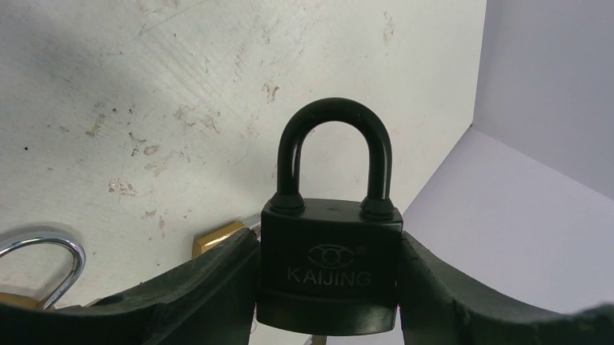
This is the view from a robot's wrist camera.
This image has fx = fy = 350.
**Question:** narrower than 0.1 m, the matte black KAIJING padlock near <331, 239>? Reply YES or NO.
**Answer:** YES.

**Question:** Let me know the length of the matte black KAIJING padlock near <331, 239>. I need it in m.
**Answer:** 0.085 m or so.

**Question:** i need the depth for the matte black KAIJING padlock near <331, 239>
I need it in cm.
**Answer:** About 12.0 cm from the camera.

